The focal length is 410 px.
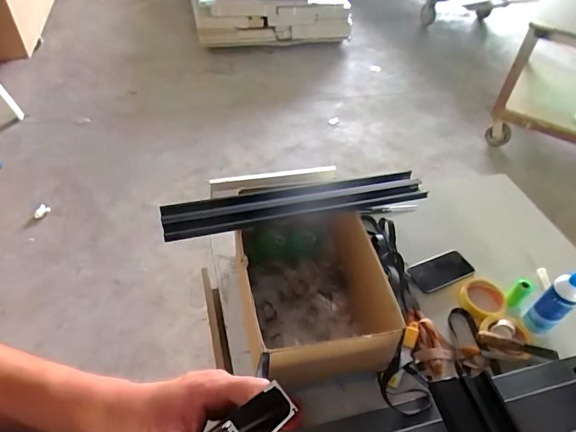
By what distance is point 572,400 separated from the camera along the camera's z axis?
0.545m

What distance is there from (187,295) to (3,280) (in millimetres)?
811

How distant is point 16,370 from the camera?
344 millimetres

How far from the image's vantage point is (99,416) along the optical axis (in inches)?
12.90

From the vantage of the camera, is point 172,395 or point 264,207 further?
point 264,207

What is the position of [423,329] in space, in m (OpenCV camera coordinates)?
(0.273, 0.230, 0.824)

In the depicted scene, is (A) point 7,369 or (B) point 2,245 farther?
(B) point 2,245

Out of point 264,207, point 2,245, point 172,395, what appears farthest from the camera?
point 2,245

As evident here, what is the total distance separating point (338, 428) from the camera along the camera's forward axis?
25.94 inches

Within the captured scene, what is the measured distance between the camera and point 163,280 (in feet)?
5.572

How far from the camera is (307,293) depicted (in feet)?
2.785

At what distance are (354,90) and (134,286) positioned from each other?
1.930 meters

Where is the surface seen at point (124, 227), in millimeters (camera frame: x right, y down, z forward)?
(-767, 56, 1911)

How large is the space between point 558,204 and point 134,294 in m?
2.001

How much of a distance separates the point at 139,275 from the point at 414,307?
1.236m

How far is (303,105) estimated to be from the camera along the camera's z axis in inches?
105.27

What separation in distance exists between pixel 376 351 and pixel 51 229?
1.738 metres

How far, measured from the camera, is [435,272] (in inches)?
37.56

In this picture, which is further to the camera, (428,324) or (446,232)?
(446,232)

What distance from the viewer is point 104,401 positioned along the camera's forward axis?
0.335 meters

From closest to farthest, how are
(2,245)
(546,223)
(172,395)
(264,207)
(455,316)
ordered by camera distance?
(172,395) → (264,207) → (455,316) → (546,223) → (2,245)

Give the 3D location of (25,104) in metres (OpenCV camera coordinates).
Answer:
(-1.537, -0.653, 2.388)

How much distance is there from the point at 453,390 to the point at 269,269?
1.419 feet
